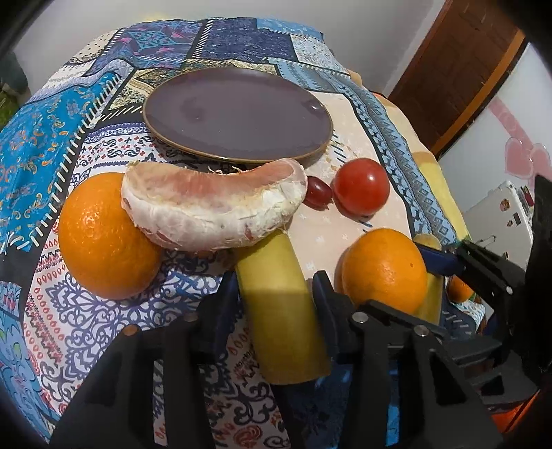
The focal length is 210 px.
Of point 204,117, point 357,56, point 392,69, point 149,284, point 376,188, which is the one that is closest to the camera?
point 149,284

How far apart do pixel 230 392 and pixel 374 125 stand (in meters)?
0.34

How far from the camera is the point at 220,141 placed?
0.17 m

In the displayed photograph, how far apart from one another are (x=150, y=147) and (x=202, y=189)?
0.357 feet

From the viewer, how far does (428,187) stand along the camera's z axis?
0.24 m

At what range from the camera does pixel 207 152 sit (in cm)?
13.6

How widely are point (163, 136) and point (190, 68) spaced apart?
0.724 ft

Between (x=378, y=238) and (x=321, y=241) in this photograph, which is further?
(x=321, y=241)

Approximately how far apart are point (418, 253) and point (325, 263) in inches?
2.53

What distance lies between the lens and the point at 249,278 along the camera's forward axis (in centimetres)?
10.2

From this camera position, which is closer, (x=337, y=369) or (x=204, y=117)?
(x=337, y=369)

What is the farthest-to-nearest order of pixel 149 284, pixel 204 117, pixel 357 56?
pixel 357 56 → pixel 204 117 → pixel 149 284

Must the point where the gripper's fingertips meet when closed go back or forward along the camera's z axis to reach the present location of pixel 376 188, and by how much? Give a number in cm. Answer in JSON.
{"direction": "forward", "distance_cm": 2.1}

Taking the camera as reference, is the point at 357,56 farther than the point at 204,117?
Yes

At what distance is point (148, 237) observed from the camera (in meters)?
0.08

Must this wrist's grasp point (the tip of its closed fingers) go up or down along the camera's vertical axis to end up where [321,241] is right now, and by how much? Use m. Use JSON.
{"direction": "up", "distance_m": 0.021}

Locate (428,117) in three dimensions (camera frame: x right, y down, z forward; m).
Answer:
(1.344, -0.924, 1.351)

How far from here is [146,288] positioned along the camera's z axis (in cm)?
9.7

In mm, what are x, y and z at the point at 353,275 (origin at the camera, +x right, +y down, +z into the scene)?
(44, 30, 114)

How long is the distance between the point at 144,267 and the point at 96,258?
0.03 m

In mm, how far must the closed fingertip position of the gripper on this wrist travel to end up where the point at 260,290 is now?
34

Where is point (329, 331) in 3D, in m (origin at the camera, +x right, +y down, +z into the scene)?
(0.022, 0.045, 0.077)

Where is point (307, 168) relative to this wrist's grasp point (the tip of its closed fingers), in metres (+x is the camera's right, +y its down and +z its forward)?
(0.027, -0.082, 0.050)

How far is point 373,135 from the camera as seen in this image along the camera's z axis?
24.8 centimetres

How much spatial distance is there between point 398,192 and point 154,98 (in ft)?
0.92

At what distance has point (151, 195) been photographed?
0.244 ft

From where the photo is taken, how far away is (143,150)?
5.75 inches
